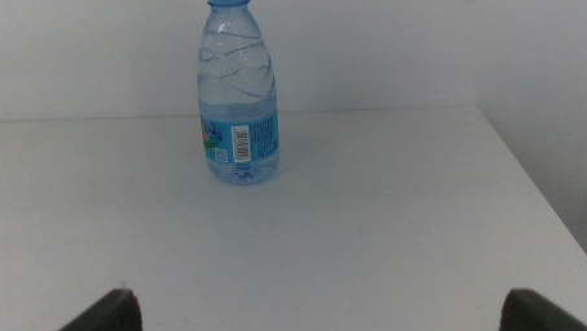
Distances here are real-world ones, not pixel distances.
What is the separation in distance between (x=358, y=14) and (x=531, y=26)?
178mm

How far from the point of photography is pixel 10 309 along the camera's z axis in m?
0.37

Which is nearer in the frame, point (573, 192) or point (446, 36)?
point (446, 36)

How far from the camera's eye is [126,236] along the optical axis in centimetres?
44.0

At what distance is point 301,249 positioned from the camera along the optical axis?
42.1cm

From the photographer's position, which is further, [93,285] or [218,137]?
[218,137]

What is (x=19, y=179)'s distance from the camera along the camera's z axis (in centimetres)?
52.0

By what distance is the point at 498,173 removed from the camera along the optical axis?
51.7cm

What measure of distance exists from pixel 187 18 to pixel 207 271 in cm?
29.4

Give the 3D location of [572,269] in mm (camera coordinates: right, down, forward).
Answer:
(186, 70, 394)

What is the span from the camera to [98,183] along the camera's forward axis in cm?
51.3

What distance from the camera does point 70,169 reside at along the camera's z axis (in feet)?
1.76

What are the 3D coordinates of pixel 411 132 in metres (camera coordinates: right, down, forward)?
(0.120, -0.034, 0.595)

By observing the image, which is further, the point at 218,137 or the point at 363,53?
the point at 363,53

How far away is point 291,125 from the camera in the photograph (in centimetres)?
61.7

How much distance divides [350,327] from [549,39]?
418mm

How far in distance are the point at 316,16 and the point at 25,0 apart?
287 millimetres

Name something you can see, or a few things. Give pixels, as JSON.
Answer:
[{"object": "water bottle", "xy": [236, 85]}]
